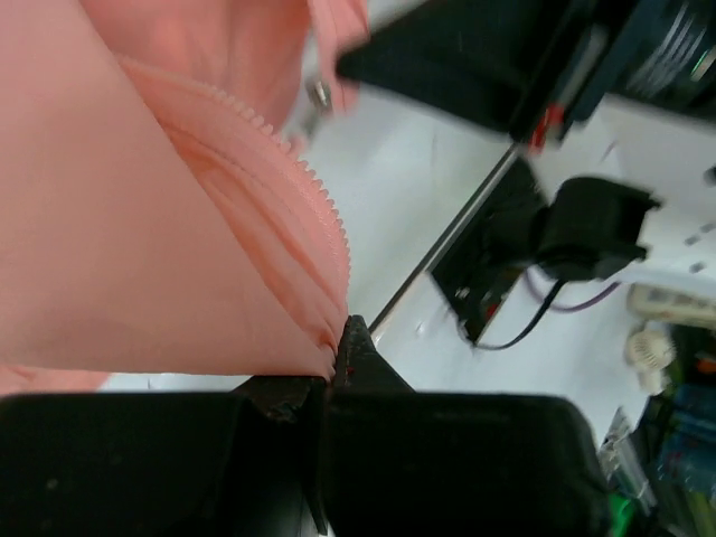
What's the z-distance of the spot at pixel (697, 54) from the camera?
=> 176 mm
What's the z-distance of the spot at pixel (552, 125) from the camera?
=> 185 mm
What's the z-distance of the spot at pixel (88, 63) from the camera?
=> 130 mm
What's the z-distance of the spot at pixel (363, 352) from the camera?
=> 104 mm
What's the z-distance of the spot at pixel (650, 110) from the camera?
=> 203 mm
